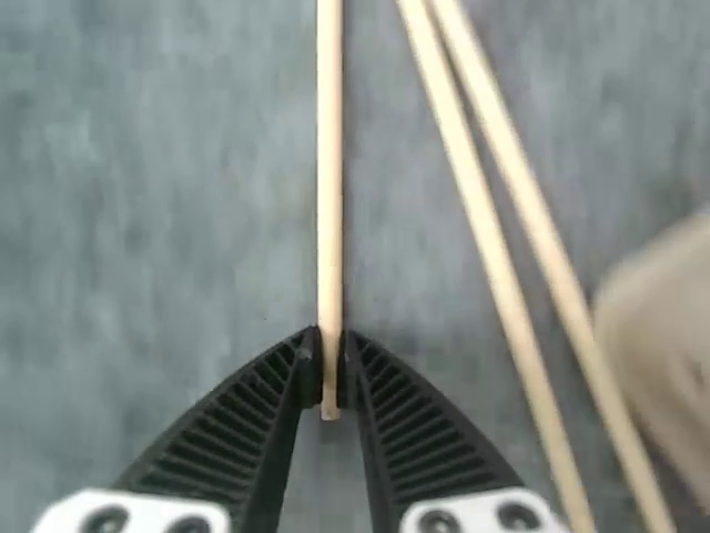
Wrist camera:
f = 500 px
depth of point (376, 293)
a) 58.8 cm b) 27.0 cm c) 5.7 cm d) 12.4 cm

d)

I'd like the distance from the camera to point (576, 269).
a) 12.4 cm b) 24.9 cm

a)

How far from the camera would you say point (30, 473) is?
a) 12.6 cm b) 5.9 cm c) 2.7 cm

a)

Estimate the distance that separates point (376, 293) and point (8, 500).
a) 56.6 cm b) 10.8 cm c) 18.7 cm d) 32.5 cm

b)

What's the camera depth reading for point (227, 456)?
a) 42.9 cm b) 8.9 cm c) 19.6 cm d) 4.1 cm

b)

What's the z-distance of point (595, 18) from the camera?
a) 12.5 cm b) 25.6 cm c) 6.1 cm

a)

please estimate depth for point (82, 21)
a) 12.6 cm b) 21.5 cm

a)

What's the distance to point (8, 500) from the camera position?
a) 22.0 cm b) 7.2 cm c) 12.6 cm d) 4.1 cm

c)

